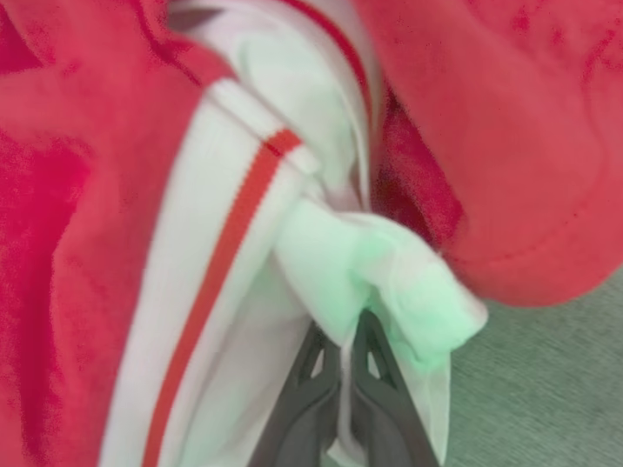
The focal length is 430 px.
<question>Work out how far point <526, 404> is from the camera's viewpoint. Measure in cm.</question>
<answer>11.6</answer>
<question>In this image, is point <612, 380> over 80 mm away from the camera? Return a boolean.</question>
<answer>True</answer>
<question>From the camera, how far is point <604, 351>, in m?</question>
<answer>0.116</answer>
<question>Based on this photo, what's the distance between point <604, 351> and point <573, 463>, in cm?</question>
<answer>3.3</answer>
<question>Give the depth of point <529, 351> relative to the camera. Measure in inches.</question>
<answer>4.6</answer>
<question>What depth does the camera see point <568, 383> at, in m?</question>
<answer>0.116</answer>
